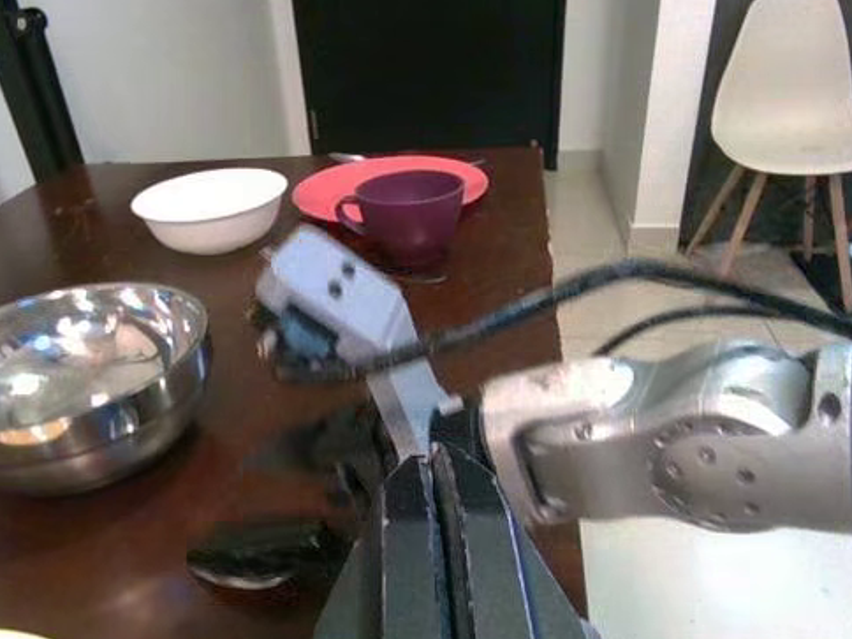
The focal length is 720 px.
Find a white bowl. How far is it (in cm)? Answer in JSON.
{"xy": [233, 220], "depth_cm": 64.7}
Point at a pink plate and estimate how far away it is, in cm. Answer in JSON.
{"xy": [317, 194], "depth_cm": 76.2}
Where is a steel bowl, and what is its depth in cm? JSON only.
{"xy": [64, 388], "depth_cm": 43.0}
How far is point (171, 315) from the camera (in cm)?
42.6
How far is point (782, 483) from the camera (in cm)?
21.3
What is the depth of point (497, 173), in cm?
78.6
